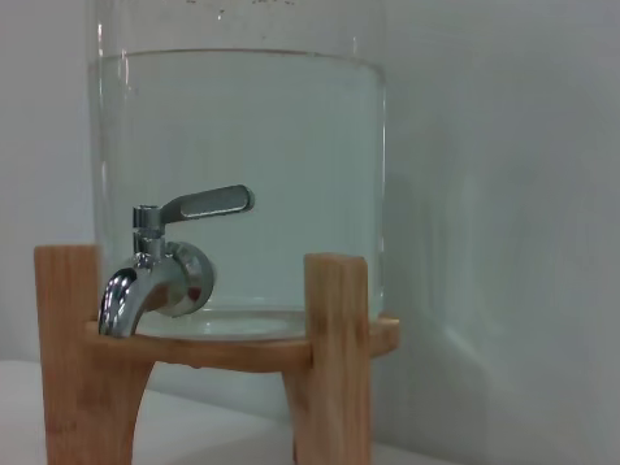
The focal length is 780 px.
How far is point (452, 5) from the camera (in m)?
0.494
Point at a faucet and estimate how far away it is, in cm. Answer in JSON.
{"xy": [165, 278], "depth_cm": 34.1}
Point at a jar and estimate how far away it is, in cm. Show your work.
Position in the image: (238, 81)
Opposite edges: (94, 156), (382, 156)
Apparent span = 382 - 94 = 288 px
True span ≈ 14.3 cm
Depth = focal length · true span / apparent span = 780 · 14.3 / 288 = 38.7 cm
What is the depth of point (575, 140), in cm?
45.3
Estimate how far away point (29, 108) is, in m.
0.790
